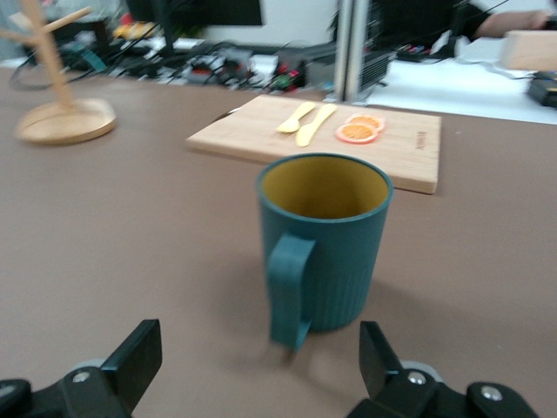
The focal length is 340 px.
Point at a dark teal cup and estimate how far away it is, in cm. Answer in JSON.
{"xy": [324, 202], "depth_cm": 25.0}
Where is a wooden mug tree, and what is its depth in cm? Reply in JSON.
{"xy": [66, 121], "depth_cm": 55.7}
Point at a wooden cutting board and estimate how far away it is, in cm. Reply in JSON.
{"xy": [405, 151], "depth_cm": 43.7}
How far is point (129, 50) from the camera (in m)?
1.054
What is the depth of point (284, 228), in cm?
18.5
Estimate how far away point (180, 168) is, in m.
0.434
